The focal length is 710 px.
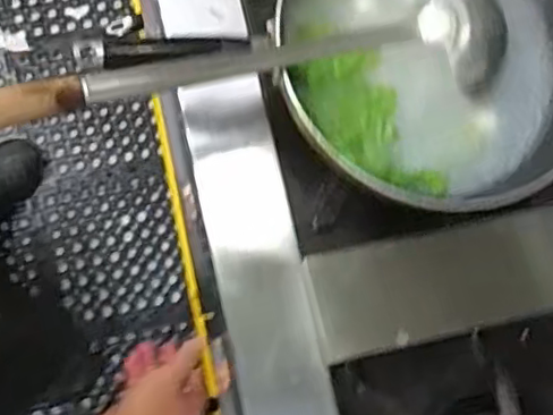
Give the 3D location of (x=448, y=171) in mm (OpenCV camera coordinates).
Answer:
(150, -32, 643)

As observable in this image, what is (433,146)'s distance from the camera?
645 millimetres

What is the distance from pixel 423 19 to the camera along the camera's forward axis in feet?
1.981

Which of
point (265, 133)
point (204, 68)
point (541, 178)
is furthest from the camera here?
point (265, 133)

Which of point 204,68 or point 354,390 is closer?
point 204,68

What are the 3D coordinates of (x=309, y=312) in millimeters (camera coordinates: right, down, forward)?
(29, 94, 653)

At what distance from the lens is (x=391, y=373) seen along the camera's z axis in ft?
2.151

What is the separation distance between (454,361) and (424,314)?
48 millimetres

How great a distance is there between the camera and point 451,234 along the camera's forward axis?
2.272ft

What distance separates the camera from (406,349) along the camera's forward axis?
66.5 centimetres

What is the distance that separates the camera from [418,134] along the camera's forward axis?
64.3 cm

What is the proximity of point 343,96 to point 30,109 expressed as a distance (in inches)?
10.88

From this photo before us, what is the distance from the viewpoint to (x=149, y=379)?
2.190 feet

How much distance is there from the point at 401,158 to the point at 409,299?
0.132 m

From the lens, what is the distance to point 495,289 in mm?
686

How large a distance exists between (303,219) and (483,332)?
194 mm

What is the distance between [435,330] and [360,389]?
0.088 meters

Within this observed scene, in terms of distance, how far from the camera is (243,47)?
1.842 ft

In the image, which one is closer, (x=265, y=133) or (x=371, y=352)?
(x=371, y=352)

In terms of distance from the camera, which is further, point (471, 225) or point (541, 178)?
point (471, 225)

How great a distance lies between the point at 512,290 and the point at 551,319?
1.60 inches

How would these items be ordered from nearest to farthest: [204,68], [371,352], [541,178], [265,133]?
1. [204,68]
2. [541,178]
3. [371,352]
4. [265,133]

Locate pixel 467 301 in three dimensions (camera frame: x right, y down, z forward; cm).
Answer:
(17.4, 8.5, 68.0)
